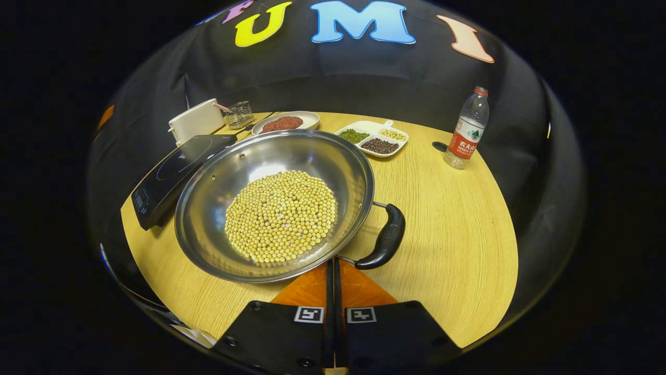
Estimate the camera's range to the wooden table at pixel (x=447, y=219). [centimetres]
22 centimeters
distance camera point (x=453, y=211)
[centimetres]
23 centimeters
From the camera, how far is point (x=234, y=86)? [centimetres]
57 centimeters
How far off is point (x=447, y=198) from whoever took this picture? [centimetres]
25 centimeters
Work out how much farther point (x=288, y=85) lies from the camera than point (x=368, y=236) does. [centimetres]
33 centimeters
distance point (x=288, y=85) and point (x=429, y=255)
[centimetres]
75 centimeters
